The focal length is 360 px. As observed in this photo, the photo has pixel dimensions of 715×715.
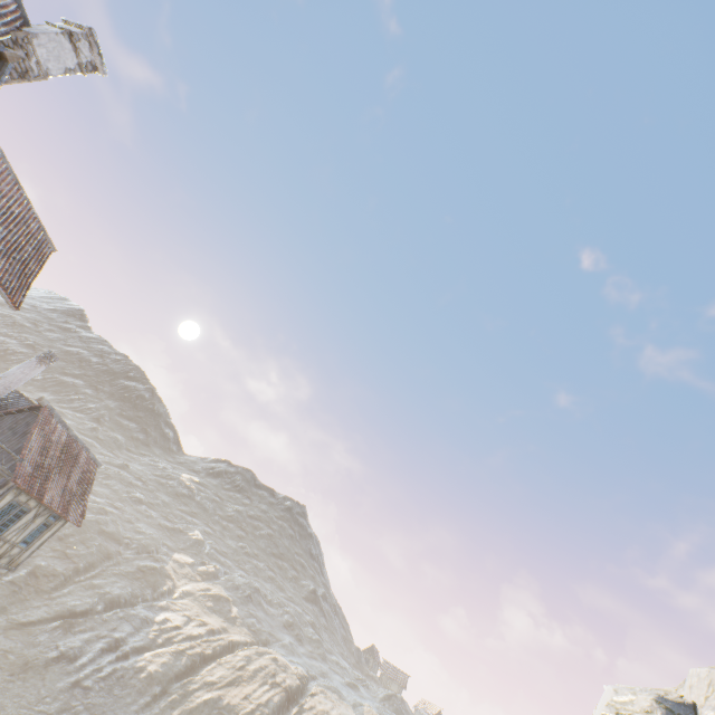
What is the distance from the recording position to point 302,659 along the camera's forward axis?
54.5 meters

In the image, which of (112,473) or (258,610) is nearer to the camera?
(258,610)

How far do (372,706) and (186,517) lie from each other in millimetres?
48711

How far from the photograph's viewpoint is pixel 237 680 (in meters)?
38.3

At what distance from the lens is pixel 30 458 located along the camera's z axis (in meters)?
16.4

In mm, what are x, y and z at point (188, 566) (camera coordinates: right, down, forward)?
(-27785, 34387, 58688)

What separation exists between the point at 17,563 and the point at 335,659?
67334mm

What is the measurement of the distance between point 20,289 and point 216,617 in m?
53.5

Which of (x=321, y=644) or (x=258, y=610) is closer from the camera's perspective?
(x=258, y=610)

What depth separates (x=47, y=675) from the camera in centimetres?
2834

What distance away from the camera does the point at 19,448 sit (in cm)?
1630

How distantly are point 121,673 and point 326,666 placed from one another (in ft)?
133

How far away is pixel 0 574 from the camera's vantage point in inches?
1304

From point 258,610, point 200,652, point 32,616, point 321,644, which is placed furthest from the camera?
point 321,644

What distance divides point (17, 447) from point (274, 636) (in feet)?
183

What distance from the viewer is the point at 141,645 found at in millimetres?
36000

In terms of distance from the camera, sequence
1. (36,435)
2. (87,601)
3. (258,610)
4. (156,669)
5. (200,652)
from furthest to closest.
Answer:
1. (258,610)
2. (200,652)
3. (87,601)
4. (156,669)
5. (36,435)

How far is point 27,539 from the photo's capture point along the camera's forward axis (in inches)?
716

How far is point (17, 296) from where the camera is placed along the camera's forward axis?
43.3 feet

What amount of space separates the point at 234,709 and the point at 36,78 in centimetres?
4917

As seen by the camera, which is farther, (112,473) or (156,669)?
(112,473)

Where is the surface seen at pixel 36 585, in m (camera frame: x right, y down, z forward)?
(-31.50, 22.41, 35.06)

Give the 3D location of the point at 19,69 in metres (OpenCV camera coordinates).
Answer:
(-11.50, -9.79, 12.16)
